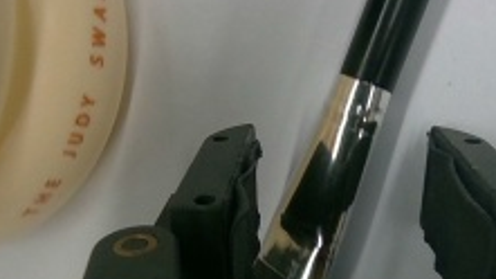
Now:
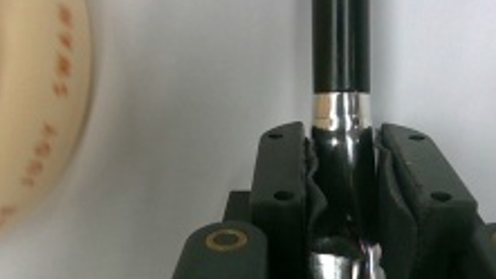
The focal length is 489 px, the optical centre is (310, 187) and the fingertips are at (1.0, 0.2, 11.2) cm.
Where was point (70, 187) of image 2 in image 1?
[117, 162]
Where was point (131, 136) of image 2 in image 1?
[171, 114]
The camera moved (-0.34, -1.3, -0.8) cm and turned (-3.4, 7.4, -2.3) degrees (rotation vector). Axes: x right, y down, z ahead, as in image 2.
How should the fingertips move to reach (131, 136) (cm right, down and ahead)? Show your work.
Match in image 1: (171, 114)
Lens distortion: small
Corrected for the turn = (171, 114) rotated by (3.4, -7.4, 2.3) degrees = (102, 73)
Parallax in y = 73 − 136 = -63 px
Pixels from centre = 73 − 187 = -114 px
Depth = (focal length × move down − pixels from centre × move ahead) / parallax = (489 × (-1.3) − (-114) × (-0.8)) / (-63) = (-635.7 − 91.2) / (-63) = -726.9 / (-63) = 11.5 cm
Right of the camera = (x − centre x) × depth / focal length = (131 − 310) × 11.5 / 489 = -4.2 cm
Down from the camera = (y − centre y) × depth / focal length = (136 − 187) × 11.5 / 489 = -1.2 cm
Offset = (right, down, depth) − fingertips = (-4.2, -1.2, 11.5) − (1.0, 0.2, 11.2) = (-5.2, -1.4, 0.3) cm
Would the fingertips close on that exact spot? no
